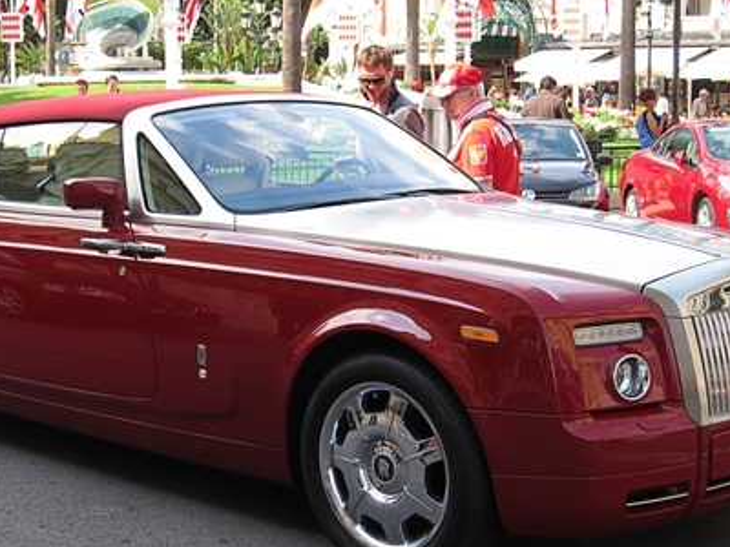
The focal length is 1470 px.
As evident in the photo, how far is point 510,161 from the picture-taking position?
8.59m

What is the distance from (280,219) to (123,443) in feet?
4.16

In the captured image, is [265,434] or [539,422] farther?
[265,434]

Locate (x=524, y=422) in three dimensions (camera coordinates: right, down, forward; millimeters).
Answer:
(490, 457, 4559)

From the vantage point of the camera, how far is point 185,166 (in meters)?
5.84

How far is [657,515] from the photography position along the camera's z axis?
15.2ft

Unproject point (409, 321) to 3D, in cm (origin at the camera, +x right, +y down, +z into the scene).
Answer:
(14, 16, 480)

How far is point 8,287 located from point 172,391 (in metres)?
1.16

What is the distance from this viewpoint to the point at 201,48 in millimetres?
79013

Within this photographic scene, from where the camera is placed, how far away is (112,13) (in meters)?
51.1

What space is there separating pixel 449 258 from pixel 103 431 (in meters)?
1.94

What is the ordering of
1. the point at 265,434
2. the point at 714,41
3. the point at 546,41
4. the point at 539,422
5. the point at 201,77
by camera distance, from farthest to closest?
the point at 546,41
the point at 714,41
the point at 201,77
the point at 265,434
the point at 539,422

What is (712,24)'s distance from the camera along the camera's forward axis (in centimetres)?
5700

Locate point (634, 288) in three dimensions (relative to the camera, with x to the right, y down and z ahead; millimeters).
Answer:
(838, 49, 4654)

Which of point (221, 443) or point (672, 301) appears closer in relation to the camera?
point (672, 301)

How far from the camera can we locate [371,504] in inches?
198

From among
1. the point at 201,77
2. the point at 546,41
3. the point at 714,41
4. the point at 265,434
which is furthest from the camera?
the point at 546,41

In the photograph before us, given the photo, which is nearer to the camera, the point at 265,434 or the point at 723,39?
the point at 265,434

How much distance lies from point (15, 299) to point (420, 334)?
232 cm

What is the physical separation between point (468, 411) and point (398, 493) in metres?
0.45

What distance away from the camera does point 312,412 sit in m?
5.13

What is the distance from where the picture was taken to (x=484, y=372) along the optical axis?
15.2 feet

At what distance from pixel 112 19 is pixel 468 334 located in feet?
159
